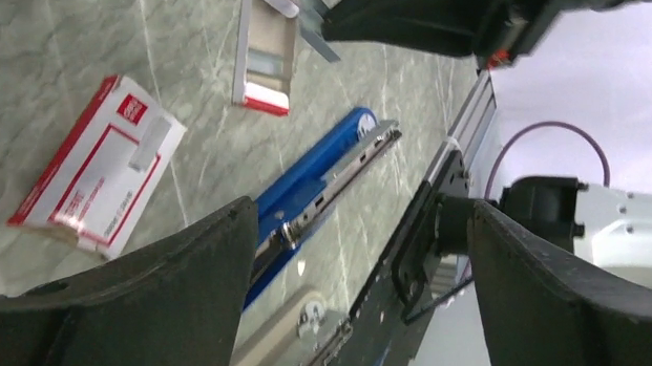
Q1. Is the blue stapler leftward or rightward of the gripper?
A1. left

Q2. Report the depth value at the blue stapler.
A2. approx. 0.264 m

